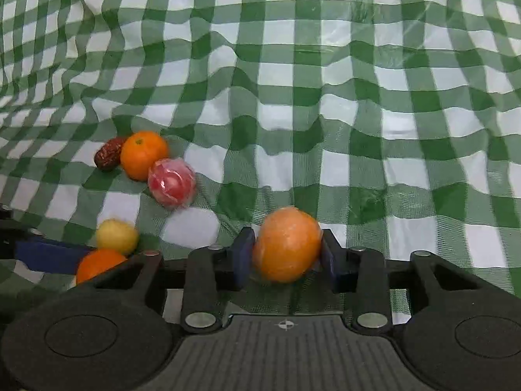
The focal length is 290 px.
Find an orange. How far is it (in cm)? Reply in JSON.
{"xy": [286, 247], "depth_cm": 12.0}
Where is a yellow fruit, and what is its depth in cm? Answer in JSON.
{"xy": [117, 235], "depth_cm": 14.3}
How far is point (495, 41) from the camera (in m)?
0.247
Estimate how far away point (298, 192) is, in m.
0.178
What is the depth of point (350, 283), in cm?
9.1
